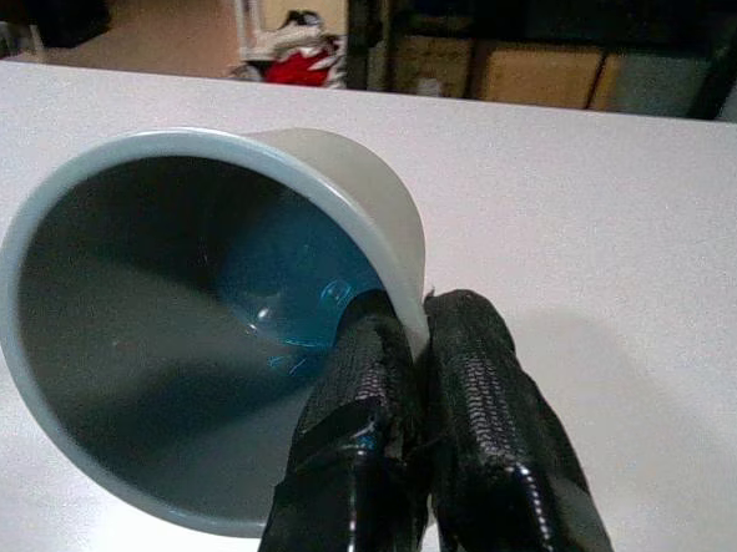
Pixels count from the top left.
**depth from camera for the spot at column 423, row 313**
approximately 0.081 m

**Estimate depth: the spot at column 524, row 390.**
approximately 0.065 m

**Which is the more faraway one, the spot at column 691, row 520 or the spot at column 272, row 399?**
the spot at column 691, row 520

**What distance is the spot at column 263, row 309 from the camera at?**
approximately 0.155 m

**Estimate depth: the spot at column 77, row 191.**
approximately 0.083 m

